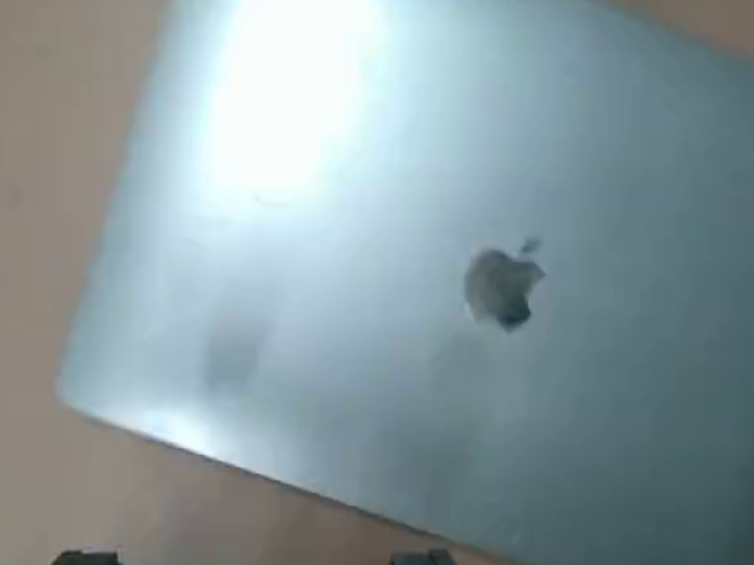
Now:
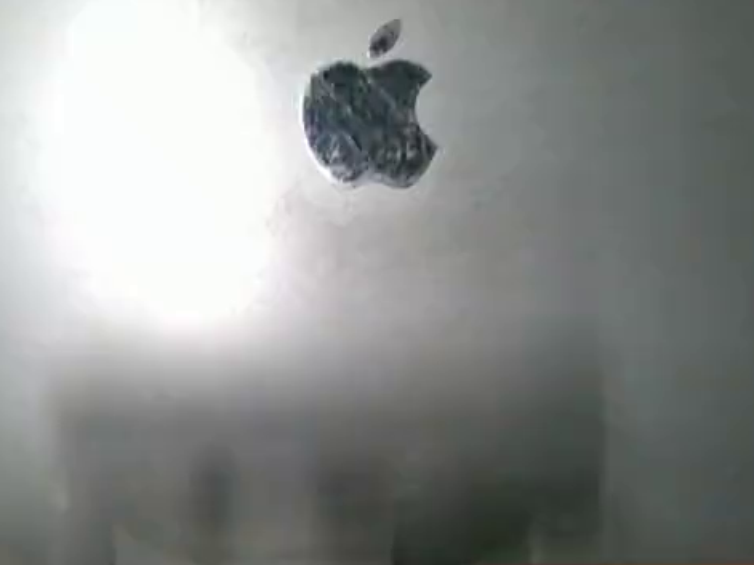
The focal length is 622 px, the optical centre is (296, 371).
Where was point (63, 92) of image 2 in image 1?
out of view
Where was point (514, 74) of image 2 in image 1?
out of view
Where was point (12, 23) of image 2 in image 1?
out of view
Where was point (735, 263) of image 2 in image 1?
out of view
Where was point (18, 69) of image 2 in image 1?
out of view
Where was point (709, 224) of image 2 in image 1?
out of view
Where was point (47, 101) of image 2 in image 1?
out of view
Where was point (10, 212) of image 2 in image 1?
out of view
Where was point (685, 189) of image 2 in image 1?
out of view
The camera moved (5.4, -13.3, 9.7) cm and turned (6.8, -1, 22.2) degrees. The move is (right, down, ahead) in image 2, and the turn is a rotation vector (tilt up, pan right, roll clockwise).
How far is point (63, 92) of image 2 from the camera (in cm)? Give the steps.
Match in image 1: out of view, so can't triangulate
Depth by eye ≈ 11.3 cm
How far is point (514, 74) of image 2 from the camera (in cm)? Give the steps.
Match in image 1: out of view, so can't triangulate
Depth by eye ≈ 10.8 cm
